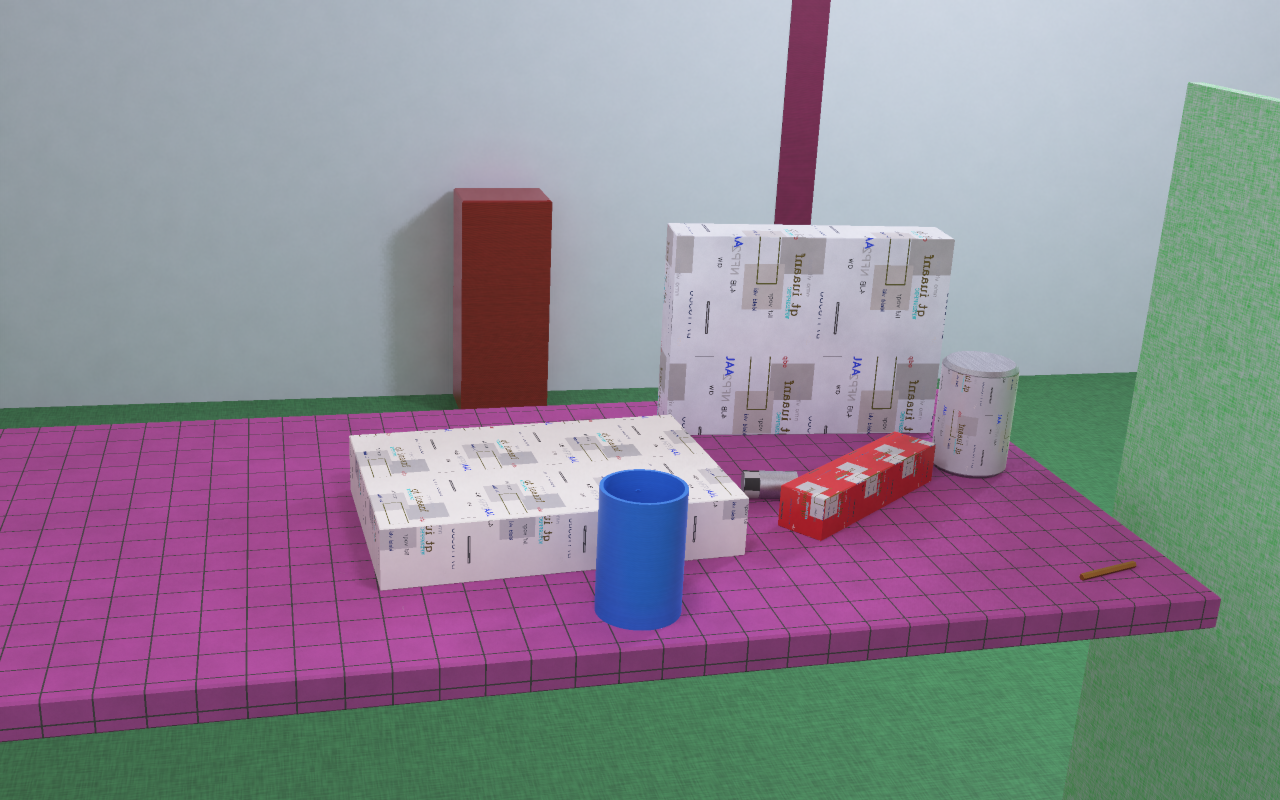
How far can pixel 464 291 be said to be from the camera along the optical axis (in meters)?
3.45

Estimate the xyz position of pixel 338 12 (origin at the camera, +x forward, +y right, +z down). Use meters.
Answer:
(3.333, -0.716, -0.921)

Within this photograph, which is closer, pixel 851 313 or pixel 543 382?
pixel 851 313

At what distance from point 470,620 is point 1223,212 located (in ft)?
3.20

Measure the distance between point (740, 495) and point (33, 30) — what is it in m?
2.67

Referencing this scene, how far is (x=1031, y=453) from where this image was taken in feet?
11.51

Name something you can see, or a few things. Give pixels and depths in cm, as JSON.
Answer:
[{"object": "box", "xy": [522, 497], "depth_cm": 114.5}, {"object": "battery", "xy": [765, 483], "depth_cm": 128.5}]

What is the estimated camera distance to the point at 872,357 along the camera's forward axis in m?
1.45

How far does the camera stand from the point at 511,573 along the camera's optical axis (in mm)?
1123

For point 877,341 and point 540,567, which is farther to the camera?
point 877,341

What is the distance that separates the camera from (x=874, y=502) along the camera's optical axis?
1.28 m

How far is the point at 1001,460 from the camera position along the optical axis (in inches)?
53.99

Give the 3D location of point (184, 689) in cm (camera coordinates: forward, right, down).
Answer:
(95.1, -30.9, 19.6)

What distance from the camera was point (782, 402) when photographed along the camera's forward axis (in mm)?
1448

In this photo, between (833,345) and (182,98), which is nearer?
(833,345)

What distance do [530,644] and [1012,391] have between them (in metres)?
0.57

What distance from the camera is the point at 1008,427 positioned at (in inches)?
53.67

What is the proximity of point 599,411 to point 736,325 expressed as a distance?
0.19 meters
